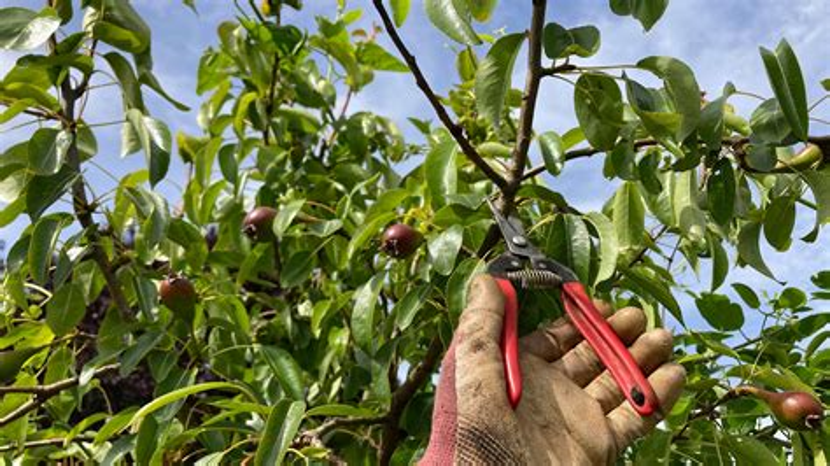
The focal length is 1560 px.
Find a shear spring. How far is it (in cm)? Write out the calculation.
Location: (534, 279)
Opposite edges: (508, 277), (561, 281)
Apparent span = √((561 - 508)² + (281 - 277)²) = 53 px
Real span ≈ 3.7 cm
Depth = focal length · real span / apparent span = 1560 · 3.7 / 53 = 108.9 cm
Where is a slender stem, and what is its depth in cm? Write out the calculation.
Location: (81, 190)
Opposite edges: (53, 35), (126, 316)
Apparent span = √((126 - 53)² + (316 - 35)²) = 290 px
Real span ≈ 25.9 cm
Depth = focal length · real span / apparent span = 1560 · 25.9 / 290 = 139.3 cm
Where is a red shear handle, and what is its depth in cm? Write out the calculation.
Location: (610, 349)
Opposite edges: (564, 284), (654, 412)
Apparent span = √((654 - 564)² + (412 - 284)²) = 156 px
Real span ≈ 11.0 cm
Depth = focal length · real span / apparent span = 1560 · 11.0 / 156 = 110.0 cm
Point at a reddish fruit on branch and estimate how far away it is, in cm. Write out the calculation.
Location: (790, 407)
Opposite edges: (738, 388), (822, 419)
Apparent span = √((822 - 738)² + (419 - 388)²) = 90 px
Real span ≈ 7.1 cm
Depth = focal length · real span / apparent span = 1560 · 7.1 / 90 = 123.1 cm
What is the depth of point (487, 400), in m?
1.02
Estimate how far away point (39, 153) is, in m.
1.30
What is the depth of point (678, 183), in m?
1.27
